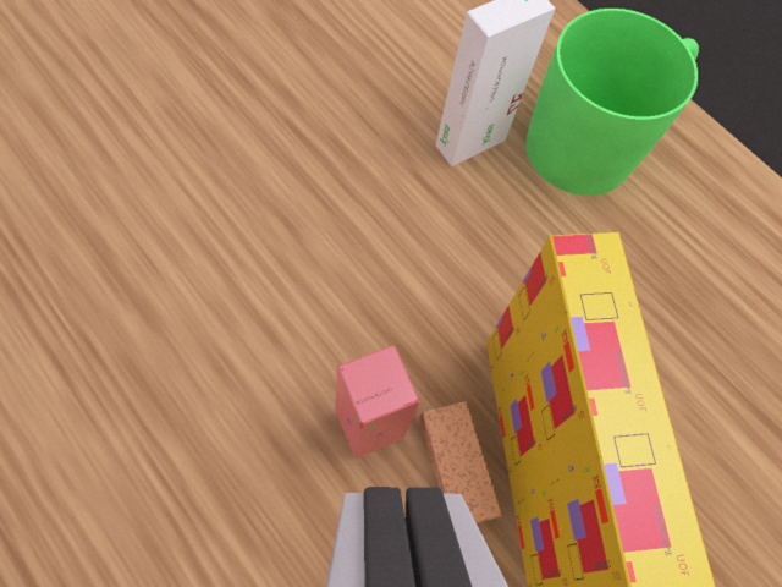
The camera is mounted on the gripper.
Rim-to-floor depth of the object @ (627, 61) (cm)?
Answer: 8
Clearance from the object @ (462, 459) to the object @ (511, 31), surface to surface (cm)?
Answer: 16
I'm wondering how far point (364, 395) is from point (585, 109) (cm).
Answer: 21
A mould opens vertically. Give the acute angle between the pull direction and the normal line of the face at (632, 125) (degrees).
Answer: 90
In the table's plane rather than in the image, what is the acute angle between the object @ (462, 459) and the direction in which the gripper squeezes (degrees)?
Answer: 75
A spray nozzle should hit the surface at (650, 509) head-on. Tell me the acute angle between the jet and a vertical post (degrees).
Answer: 0
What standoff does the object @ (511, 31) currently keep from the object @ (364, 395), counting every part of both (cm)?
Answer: 16
